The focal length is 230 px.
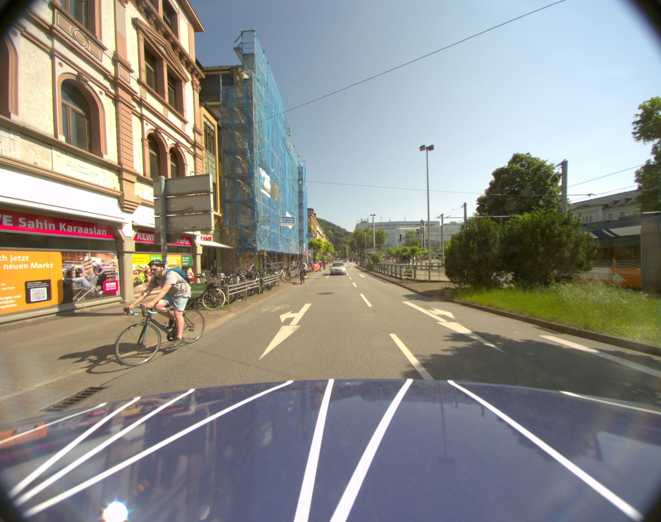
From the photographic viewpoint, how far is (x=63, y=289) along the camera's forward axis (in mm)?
7193

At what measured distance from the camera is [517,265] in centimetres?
874

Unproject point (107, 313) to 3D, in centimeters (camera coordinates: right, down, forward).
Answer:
(-777, 172, 806)

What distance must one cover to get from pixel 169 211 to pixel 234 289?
11.4 ft

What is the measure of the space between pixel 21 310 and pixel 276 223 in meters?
18.5

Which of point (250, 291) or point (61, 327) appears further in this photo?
point (250, 291)

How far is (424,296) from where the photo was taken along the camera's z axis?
33.8ft

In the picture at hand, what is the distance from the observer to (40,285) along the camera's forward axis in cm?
665

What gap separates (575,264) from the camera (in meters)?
7.84

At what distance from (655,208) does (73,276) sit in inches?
1860

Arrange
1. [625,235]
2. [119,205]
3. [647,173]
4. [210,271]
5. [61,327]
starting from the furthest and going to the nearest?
[647,173]
[210,271]
[625,235]
[119,205]
[61,327]

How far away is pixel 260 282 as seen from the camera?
11.4 m

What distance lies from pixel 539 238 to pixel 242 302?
1152 cm

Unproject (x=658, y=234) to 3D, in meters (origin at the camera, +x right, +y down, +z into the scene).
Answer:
(13.30, -1.19, 9.45)

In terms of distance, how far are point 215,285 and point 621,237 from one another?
1732 centimetres

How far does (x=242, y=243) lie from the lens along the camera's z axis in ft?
63.1

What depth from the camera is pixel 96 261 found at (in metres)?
8.19

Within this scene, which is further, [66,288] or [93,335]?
[66,288]

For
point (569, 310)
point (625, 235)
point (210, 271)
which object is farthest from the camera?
point (210, 271)

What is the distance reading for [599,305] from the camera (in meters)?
5.31

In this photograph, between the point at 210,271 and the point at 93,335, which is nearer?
the point at 93,335

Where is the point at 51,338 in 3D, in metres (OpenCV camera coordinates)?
(-6.55, 1.75, 5.43)

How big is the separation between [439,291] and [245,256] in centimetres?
1633
